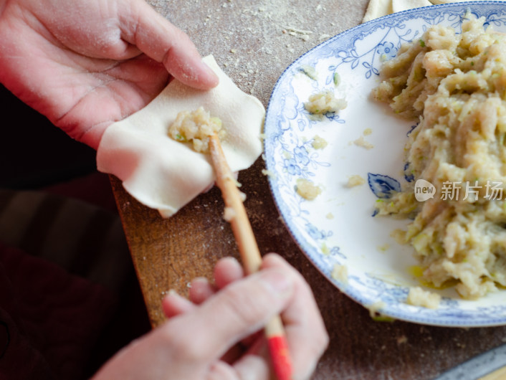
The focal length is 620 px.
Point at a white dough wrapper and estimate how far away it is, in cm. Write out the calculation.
Position in the image: (174, 159)
Endpoints: (104, 172), (260, 103)
Apparent span = sqrt((260 - 104)**2 + (172 - 103)**2) = 171 px
Physical span ~ 8.5 cm
Distance from the camera = focal length * physical span / apparent span = 620 * 8.5 / 171 = 30.8 cm
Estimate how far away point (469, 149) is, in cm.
28.5
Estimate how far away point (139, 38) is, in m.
0.329
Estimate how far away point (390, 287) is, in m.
0.285
